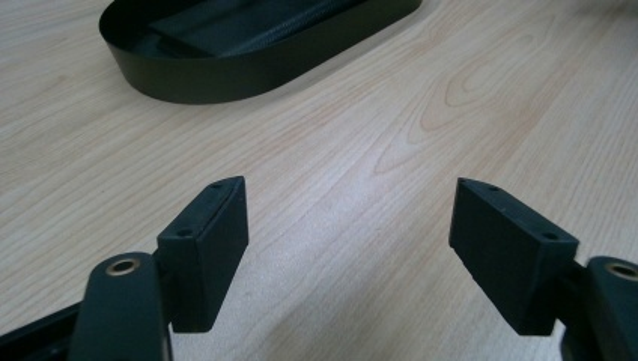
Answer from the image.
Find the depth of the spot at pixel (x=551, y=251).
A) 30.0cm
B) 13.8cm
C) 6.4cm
C
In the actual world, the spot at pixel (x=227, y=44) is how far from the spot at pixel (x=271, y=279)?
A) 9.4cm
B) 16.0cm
B
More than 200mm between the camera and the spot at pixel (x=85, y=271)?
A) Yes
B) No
B
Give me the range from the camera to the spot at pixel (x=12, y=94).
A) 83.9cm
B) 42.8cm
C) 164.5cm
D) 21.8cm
D
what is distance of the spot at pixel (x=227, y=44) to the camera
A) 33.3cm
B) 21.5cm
B
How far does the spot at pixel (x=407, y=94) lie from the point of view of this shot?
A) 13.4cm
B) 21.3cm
B
